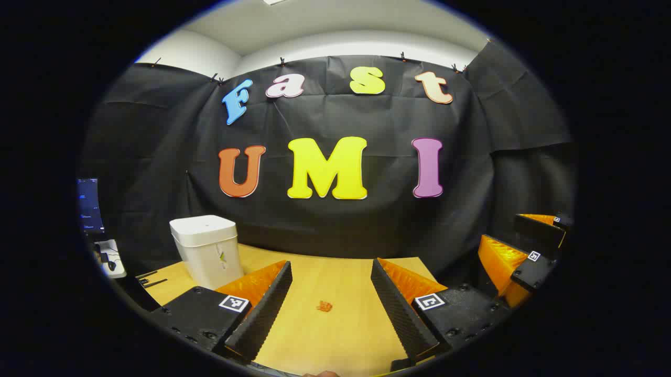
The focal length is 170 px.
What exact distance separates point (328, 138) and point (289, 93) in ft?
0.87

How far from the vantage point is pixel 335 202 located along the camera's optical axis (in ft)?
1.64

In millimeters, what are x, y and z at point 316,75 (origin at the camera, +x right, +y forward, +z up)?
(-68, 479, 500)

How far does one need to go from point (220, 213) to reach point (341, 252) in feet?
1.63

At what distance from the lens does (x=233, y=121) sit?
547 mm

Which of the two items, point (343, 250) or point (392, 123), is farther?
point (343, 250)

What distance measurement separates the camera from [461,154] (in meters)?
0.43

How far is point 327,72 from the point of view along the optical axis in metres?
0.47

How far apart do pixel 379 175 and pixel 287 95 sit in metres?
0.46

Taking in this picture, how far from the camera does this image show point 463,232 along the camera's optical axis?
0.46 m

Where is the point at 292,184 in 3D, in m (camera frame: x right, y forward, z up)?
(-0.136, 0.523, 0.029)

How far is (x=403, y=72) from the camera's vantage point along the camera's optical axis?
43.1 cm

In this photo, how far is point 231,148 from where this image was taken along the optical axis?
1.821 feet

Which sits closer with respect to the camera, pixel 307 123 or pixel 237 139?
pixel 307 123

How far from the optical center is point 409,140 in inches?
18.00

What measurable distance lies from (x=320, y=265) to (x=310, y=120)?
523 millimetres

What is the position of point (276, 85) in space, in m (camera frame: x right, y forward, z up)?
(-0.227, 0.499, 0.478)

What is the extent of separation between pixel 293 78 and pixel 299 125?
25.7 centimetres

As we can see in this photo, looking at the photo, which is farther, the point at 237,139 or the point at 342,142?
the point at 237,139

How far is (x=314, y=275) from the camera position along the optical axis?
409 millimetres

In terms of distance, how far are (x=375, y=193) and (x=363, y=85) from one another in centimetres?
42.5
